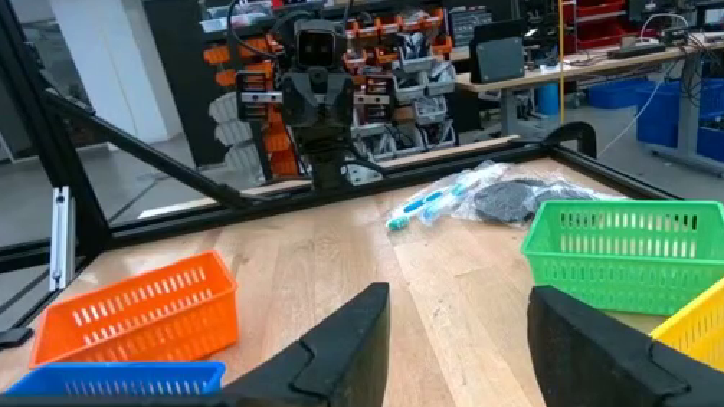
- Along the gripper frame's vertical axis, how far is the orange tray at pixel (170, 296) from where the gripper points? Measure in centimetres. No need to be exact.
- 18 cm down.
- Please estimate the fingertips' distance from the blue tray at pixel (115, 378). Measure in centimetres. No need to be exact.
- About 31 cm.
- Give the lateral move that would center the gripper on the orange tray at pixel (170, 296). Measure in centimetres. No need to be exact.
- 25 cm left.
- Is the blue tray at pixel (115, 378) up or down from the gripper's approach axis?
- Down.
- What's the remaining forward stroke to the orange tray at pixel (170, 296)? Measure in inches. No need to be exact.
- About 12 in.
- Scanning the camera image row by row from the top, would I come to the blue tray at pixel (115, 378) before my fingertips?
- No.
